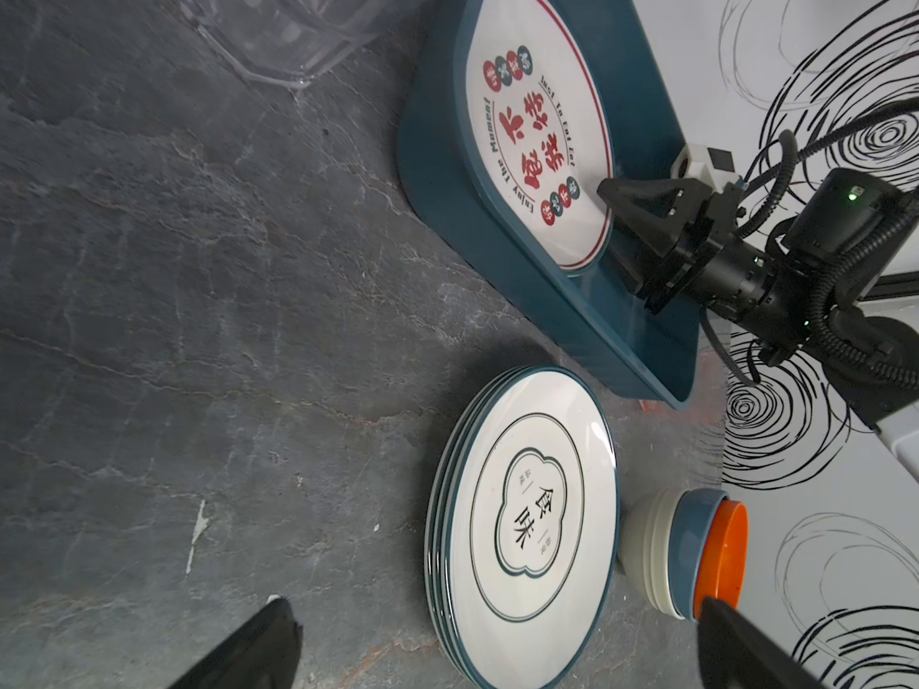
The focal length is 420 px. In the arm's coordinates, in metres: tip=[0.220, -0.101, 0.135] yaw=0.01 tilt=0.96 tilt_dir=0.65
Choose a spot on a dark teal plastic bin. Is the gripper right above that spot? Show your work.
Dark teal plastic bin: pixel (567, 303)
Where the gripper would land: (262, 514)
Offset right in the picture ≈ 0.154 m
Offset up in the picture ≈ 0.102 m
Picture right, in the arm's axes = (cos(yaw), sin(yaw)) = (cos(0.01), sin(0.01)) = (1.000, 0.010)
Picture up, in the arm's axes = (-sin(yaw), cos(yaw)) = (-0.010, 1.000)
Move = offset right × picture right + offset up × picture up = 0.154 × (1.000, 0.010) + 0.102 × (-0.010, 1.000) = (0.153, 0.104) m
Target = tip + move = (0.220, -0.101) + (0.153, 0.104) = (0.373, 0.003) m
Distance to move = √(0.153² + 0.104²) = 0.185 m
Lined up (within 0.02 m)? 0.185 ≥ 0.02, so no
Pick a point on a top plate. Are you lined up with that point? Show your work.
Top plate: pixel (538, 122)
Where the gripper would land: (262, 514)
Offset right in the picture ≈ 0.182 m
Offset up in the picture ≈ 0.243 m
Picture right, in the arm's axes = (cos(yaw), sin(yaw)) = (cos(0.01), sin(0.01)) = (1.000, 0.010)
Picture up, in the arm's axes = (-sin(yaw), cos(yaw)) = (-0.010, 1.000)
Move = offset right × picture right + offset up × picture up = 0.182 × (1.000, 0.010) + 0.243 × (-0.010, 1.000) = (0.180, 0.245) m
Target = tip + move = (0.220, -0.101) + (0.180, 0.245) = (0.400, 0.144) m
Distance to move = √(0.180² + 0.245²) = 0.304 m
Lined up (within 0.02 m)? 0.304 ≥ 0.02, so no
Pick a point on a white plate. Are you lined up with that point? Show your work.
White plate: pixel (525, 560)
Where the gripper would land: (262, 514)
Offset right in the picture ≈ 0.168 m
Offset up in the picture ≈ -0.061 m
Picture right, in the arm's axes = (cos(yaw), sin(yaw)) = (cos(0.01), sin(0.01)) = (1.000, 0.010)
Picture up, in the arm's axes = (-sin(yaw), cos(yaw)) = (-0.010, 1.000)
Move = offset right × picture right + offset up × picture up = 0.168 × (1.000, 0.010) + (-0.061) × (-0.010, 1.000) = (0.169, -0.059) m
Target = tip + move = (0.220, -0.101) + (0.169, -0.059) = (0.389, -0.160) m
Distance to move = √(0.169² + (-0.059)²) = 0.179 m
Lined up (within 0.02 m)? 0.179 ≥ 0.02, so no
